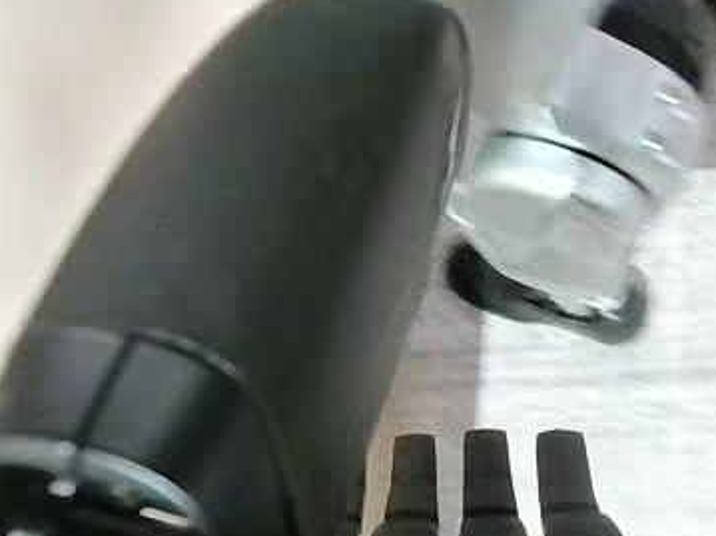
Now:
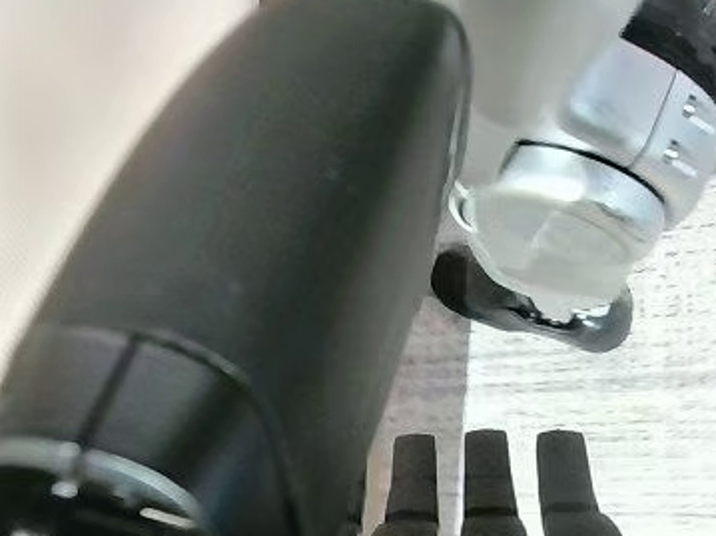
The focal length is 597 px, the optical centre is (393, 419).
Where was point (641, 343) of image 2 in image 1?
[658, 336]
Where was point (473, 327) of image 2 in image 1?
[489, 320]
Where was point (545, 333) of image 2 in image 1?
[562, 326]
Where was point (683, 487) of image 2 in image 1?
[700, 484]
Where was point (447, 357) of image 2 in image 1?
[463, 351]
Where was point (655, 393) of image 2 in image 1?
[671, 389]
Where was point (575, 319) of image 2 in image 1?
[593, 312]
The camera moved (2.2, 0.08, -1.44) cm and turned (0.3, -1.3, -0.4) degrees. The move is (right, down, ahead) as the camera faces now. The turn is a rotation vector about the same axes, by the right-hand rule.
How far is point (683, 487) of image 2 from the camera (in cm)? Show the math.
Match in image 1: (700, 484)
Lens distortion: small
With the camera's turn undone = (700, 484) rotated by (-0.3, 1.3, 0.4) degrees = (717, 490)
Parallax in x = 717 - 683 = 34 px
Pixels from centre = 717 - 393 = 324 px
Depth = (focal length * move right - pixels from centre * move ahead) / parallax = (597 * 2.2 - 324 * (-1.44)) / 34 = (1313.4 - (-466.56)) / 34 = 1779.96 / 34 = 52.4 cm
